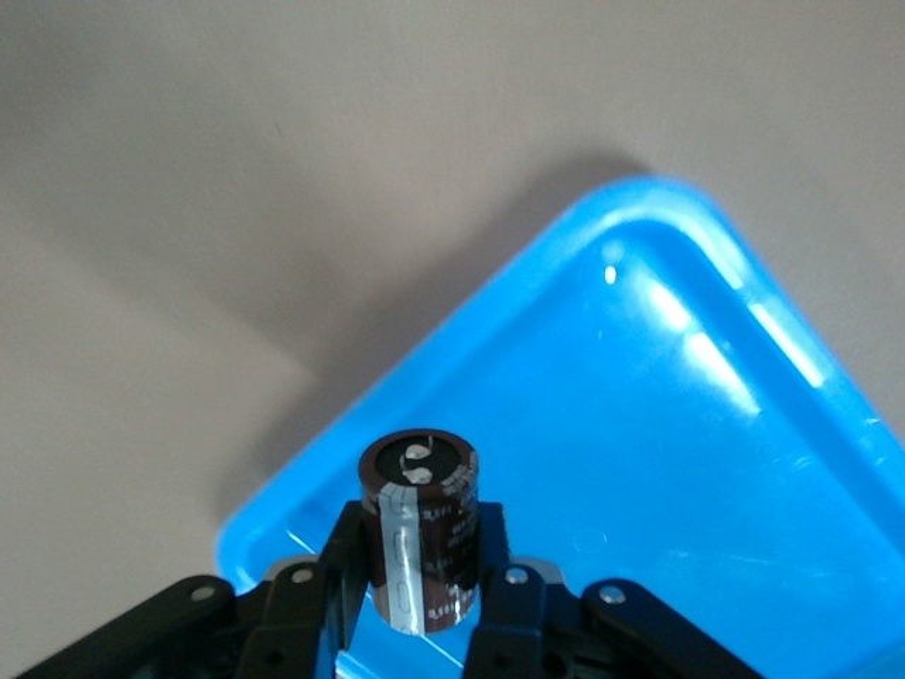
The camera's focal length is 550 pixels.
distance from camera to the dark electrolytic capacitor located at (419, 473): 13.9 cm.
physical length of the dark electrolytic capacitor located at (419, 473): 5.2 cm.
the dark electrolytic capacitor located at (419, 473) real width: 2.7 cm.
